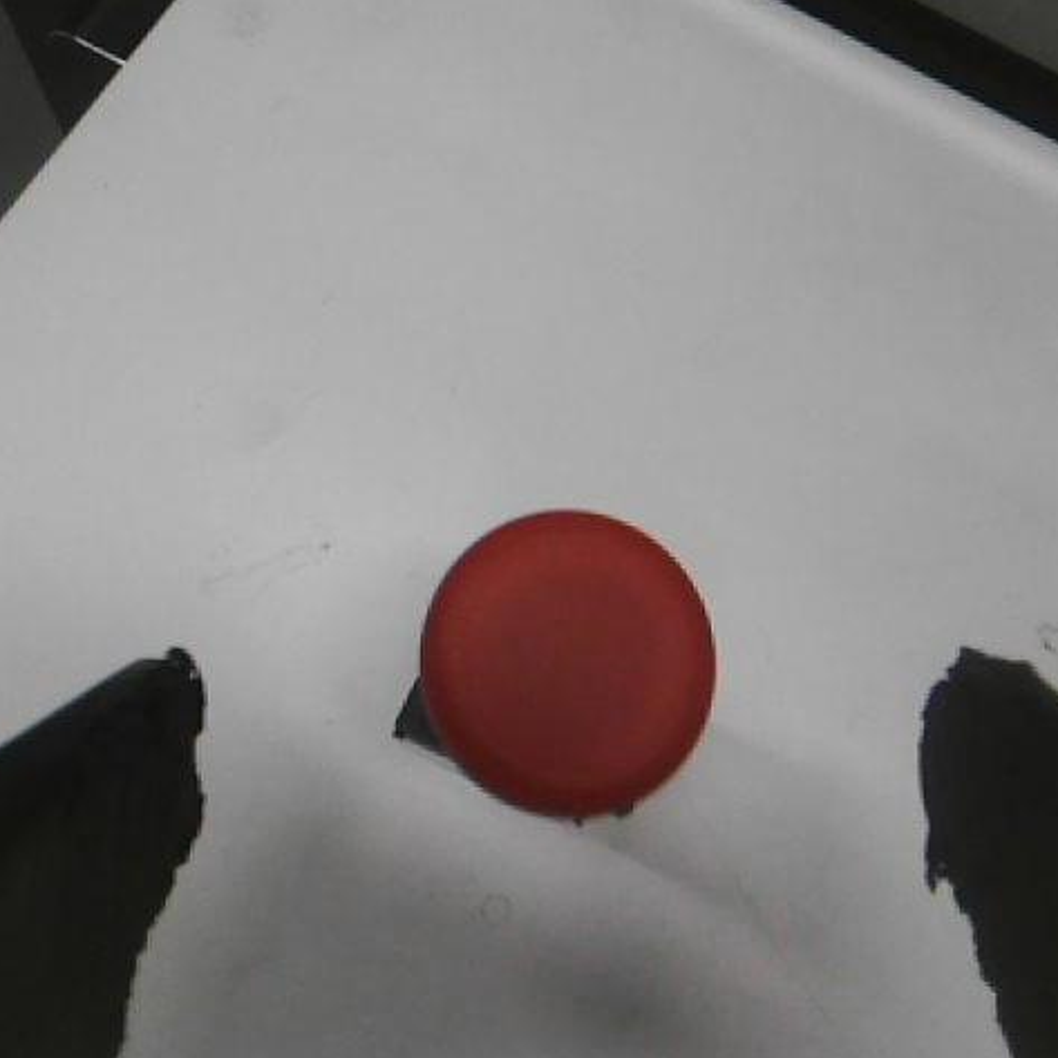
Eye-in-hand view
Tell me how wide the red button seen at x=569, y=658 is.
That'd be about 0.038 meters.

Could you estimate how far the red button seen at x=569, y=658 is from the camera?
It's about 0.140 meters away.

